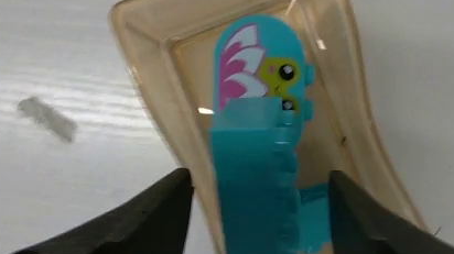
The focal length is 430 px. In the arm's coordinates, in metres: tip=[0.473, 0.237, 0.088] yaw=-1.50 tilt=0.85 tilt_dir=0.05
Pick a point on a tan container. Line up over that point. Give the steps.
Tan container: pixel (181, 31)
Where the gripper would land: (258, 179)
Offset right in the picture ≈ -0.040 m
Offset up in the picture ≈ 0.064 m
Picture right, in the arm's axes = (cos(yaw), sin(yaw)) = (cos(-1.50), sin(-1.50)) = (0.071, -0.997)
Picture up, in the arm's axes = (-sin(yaw), cos(yaw)) = (0.997, 0.071)
Move = offset right × picture right + offset up × picture up = -0.040 × (0.071, -0.997) + 0.064 × (0.997, 0.071) = (0.061, 0.044) m
Goal = tip + move = (0.473, 0.237) + (0.061, 0.044) = (0.534, 0.281) m
Length of the move = √(0.061² + 0.044²) = 0.075 m
Lined up to begin with (within 0.02 m)? 0.075 ≥ 0.02, so no
